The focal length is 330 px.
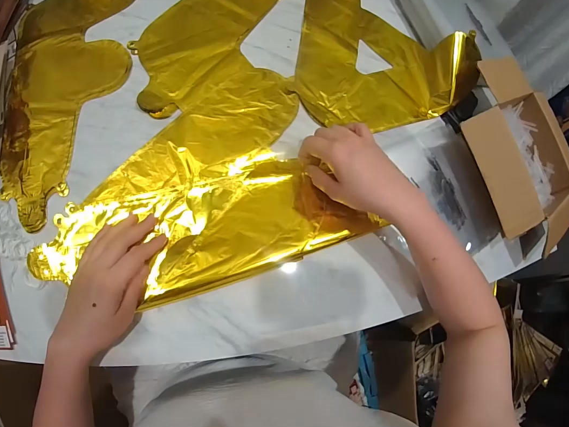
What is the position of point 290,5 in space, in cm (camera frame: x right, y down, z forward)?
(1.1, -35.0, 48.5)

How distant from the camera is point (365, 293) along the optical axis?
0.414 metres

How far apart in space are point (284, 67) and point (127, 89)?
0.229 metres

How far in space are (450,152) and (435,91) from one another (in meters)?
0.110

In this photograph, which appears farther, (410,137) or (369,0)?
(369,0)

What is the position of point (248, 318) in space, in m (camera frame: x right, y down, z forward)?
(-0.041, 0.122, 0.369)

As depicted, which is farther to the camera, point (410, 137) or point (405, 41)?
point (405, 41)

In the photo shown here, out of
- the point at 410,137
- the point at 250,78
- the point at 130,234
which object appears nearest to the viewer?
the point at 130,234

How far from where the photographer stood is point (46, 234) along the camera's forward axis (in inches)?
12.62

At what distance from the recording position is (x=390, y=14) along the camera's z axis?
54.6cm

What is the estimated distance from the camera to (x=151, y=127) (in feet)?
1.268

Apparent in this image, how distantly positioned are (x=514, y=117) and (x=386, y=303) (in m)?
0.415

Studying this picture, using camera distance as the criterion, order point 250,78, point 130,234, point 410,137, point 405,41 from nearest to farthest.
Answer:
point 130,234 → point 250,78 → point 410,137 → point 405,41

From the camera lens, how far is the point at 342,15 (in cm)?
51.7

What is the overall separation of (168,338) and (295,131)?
308mm

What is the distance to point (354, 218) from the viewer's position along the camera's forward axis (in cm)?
42.7

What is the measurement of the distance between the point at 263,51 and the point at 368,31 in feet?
0.703

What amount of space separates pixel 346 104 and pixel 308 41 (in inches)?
4.93

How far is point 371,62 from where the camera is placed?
1.629ft

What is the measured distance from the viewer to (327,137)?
372 mm

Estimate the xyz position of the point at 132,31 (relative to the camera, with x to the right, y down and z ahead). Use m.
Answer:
(-0.230, -0.265, 0.402)

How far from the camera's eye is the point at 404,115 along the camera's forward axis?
0.486 m
